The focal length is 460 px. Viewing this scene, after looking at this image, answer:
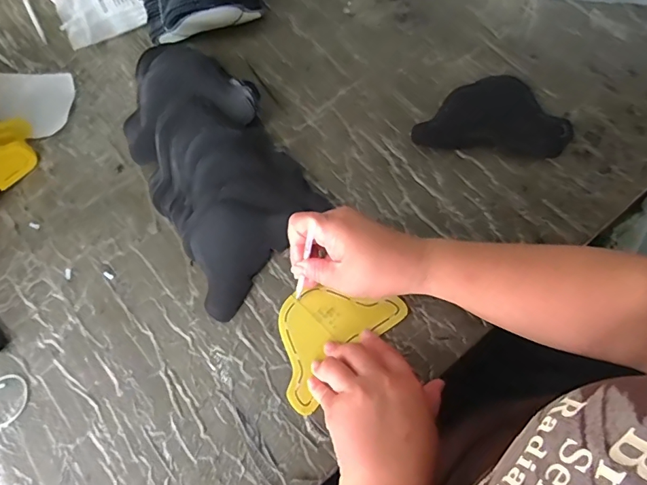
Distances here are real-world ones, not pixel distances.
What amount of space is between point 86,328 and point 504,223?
437mm

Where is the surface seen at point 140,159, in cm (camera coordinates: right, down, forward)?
(-20.4, -9.2, 50.4)

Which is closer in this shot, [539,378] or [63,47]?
[539,378]

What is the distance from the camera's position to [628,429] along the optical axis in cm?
26.1

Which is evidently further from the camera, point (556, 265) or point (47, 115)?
point (47, 115)

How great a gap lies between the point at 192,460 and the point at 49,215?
307mm

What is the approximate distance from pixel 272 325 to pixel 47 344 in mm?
225

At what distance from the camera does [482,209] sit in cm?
48.3

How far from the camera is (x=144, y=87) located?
50.1 cm

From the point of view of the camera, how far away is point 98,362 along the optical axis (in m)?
0.443

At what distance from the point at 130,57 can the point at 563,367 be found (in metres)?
0.602

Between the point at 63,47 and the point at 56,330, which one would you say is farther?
the point at 63,47

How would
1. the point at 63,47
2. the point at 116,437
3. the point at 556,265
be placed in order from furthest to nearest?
the point at 63,47
the point at 116,437
the point at 556,265

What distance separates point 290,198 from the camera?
48.0 centimetres

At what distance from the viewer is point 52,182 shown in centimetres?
51.5

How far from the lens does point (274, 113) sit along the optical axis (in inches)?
21.30

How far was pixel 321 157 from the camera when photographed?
513 millimetres

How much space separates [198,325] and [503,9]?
52.5 centimetres

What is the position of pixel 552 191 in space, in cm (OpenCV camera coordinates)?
(23.7, -5.3, 48.3)

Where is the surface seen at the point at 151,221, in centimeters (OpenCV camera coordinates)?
(-18.7, -2.3, 49.3)

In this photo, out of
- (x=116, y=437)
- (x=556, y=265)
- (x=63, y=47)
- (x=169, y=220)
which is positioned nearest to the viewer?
(x=556, y=265)

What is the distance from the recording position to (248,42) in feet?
1.901

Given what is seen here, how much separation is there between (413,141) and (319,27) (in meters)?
0.203
